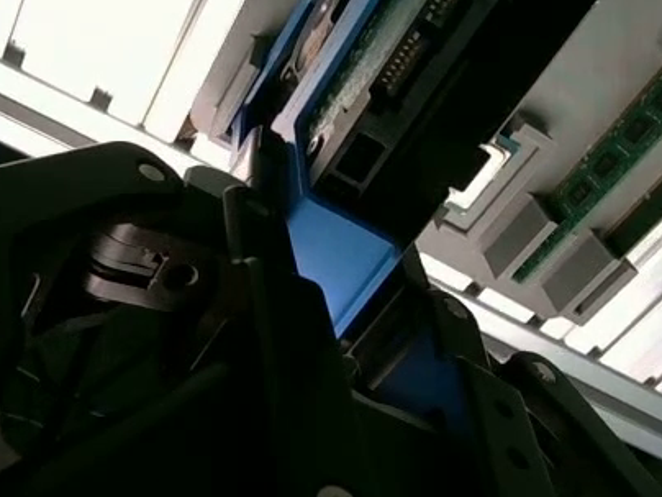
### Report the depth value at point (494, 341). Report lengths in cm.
35.2 centimetres

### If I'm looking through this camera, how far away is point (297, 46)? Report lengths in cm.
21.4 centimetres

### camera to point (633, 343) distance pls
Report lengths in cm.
35.5 centimetres

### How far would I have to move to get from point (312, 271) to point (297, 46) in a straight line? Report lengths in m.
0.113 metres

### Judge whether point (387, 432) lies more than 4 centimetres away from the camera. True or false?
true

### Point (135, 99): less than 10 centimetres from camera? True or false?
false

